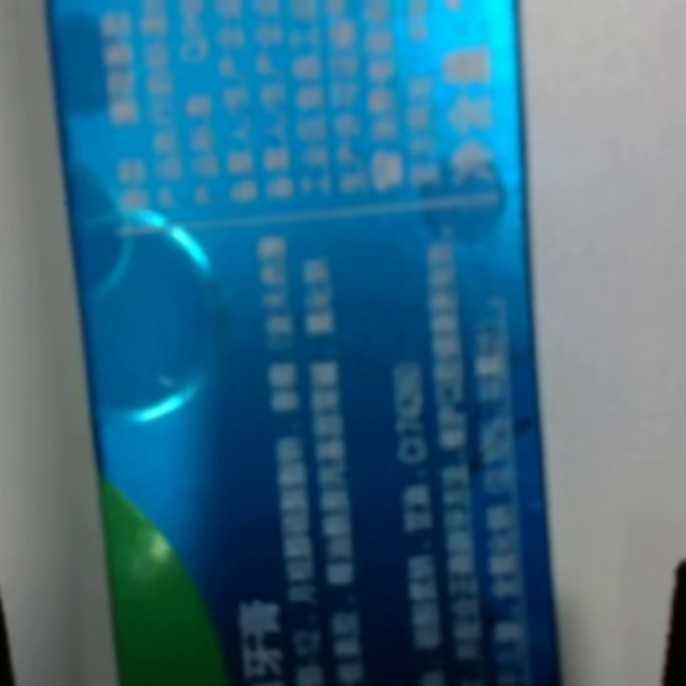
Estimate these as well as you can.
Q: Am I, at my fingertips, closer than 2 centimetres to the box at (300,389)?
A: No.
